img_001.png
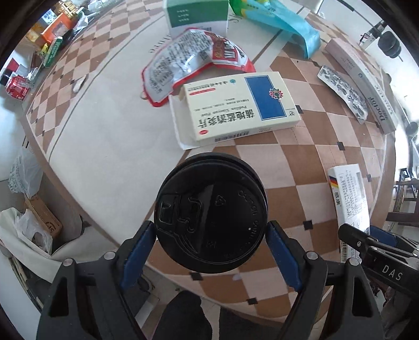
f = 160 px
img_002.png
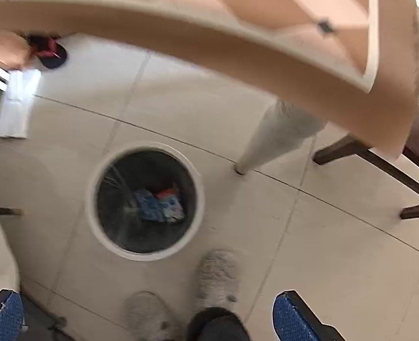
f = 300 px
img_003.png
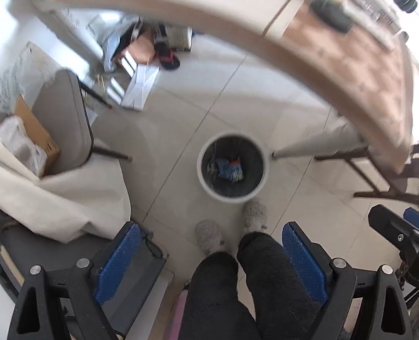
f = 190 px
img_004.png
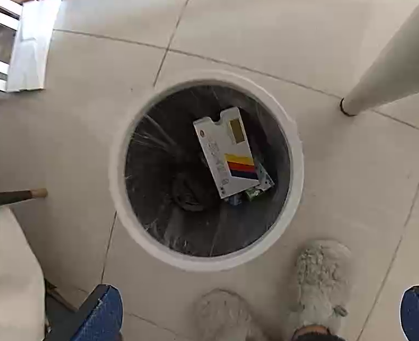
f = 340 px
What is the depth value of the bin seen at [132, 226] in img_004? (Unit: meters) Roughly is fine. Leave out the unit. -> 0.44
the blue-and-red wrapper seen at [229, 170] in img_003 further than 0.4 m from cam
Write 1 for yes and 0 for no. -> 1
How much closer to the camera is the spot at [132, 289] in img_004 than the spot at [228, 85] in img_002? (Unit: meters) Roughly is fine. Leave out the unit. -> 0.20
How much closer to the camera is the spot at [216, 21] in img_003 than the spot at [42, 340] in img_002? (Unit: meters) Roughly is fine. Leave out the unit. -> 0.48
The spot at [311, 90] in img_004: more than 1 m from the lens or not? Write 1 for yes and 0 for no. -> 0
